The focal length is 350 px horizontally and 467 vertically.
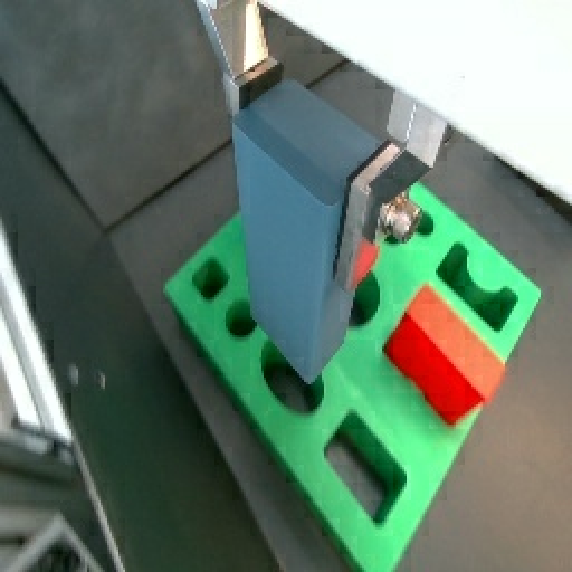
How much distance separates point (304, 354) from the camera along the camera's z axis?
0.18m

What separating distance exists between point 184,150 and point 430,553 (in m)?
0.38

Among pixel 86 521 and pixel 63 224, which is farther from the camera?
pixel 63 224

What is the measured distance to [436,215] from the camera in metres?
0.33

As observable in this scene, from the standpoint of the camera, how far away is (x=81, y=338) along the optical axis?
207 millimetres

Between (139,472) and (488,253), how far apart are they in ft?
1.00

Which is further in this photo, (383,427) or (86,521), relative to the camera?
(383,427)

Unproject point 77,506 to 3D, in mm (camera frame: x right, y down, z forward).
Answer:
(-129, 104, 221)

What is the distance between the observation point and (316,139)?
0.13 meters

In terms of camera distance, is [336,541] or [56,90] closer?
[336,541]

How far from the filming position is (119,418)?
0.637 feet

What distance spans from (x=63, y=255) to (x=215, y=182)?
0.624ft

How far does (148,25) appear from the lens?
14.15 inches

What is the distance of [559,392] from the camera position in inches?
12.35

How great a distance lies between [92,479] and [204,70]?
34.7 cm

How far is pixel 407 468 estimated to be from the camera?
24.2 cm

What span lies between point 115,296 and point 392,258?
9.41 inches

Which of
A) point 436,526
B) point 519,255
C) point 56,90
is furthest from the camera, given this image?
point 519,255

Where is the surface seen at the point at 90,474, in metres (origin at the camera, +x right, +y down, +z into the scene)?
(-0.082, 0.061, 0.150)

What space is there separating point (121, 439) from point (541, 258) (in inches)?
16.30

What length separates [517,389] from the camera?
0.31 m

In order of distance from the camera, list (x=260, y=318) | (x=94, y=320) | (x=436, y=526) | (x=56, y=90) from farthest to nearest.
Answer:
(x=56, y=90) > (x=436, y=526) > (x=94, y=320) > (x=260, y=318)

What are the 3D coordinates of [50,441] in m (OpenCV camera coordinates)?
(-0.169, 0.085, 0.256)
